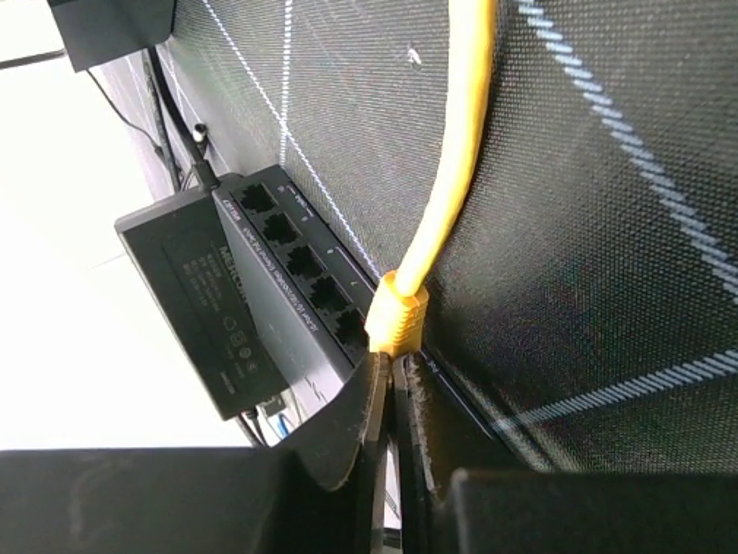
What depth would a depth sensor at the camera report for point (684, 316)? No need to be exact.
It's about 72 mm away.

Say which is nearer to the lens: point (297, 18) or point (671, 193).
Point (671, 193), I think.

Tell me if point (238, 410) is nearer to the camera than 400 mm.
Yes

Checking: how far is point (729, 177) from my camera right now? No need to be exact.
I'd say 58 mm.

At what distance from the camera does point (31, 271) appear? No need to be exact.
Roughly 963 mm.

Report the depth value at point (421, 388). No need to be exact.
Close to 111 mm.

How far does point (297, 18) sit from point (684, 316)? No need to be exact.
They're about 108 mm apart.

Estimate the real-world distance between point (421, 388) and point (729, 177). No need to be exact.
Approximately 68 mm.

